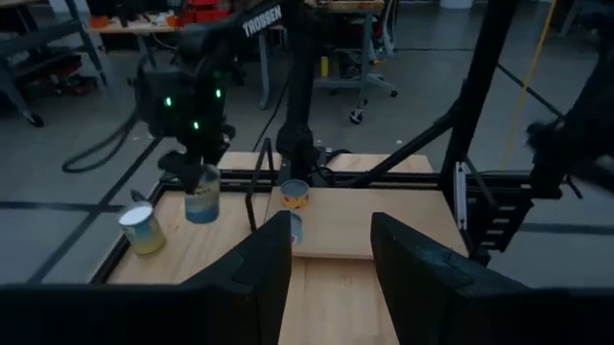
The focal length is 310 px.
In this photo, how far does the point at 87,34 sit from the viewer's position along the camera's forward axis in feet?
11.494

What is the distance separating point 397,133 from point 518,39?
12.181 ft

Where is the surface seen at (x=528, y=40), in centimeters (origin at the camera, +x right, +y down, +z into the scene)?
(336.3, -207.0, 471.4)

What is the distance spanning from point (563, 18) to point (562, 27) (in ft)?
0.553

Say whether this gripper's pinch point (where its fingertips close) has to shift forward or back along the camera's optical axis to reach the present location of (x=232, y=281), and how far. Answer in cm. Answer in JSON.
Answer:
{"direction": "back", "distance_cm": 4.9}

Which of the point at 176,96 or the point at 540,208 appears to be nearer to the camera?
the point at 176,96

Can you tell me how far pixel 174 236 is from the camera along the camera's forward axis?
697 mm

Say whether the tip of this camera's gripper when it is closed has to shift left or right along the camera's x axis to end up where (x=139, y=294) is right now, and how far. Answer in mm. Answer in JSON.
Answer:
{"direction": "left", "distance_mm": 29}

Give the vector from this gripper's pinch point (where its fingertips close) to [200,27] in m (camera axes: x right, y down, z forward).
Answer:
(-0.167, -0.233, 0.336)

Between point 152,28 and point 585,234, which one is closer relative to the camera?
point 585,234

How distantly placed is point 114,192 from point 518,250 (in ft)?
8.453

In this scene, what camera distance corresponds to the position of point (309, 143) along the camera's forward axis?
72.8cm

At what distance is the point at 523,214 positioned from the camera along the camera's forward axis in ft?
2.580

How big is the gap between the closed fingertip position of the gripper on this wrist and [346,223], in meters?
0.557

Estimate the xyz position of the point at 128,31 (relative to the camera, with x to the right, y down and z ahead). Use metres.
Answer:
(-1.633, -1.304, 2.776)

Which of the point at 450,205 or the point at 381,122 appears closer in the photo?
the point at 450,205

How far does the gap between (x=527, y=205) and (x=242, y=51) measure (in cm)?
76.2

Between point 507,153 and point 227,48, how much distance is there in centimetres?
253.8

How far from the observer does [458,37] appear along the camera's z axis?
4590 millimetres

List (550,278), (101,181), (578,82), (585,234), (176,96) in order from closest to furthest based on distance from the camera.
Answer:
(176,96), (550,278), (585,234), (101,181), (578,82)

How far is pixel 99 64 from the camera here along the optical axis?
12.098 feet

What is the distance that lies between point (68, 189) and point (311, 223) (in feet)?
7.617

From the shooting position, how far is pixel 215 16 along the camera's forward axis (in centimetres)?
271.4

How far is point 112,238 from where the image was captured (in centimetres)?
183.0

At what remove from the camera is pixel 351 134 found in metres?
2.676

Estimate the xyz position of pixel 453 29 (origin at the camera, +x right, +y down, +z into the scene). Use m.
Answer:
(2.273, -2.306, 4.852)

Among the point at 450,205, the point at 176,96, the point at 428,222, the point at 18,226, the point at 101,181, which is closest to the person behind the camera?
the point at 176,96
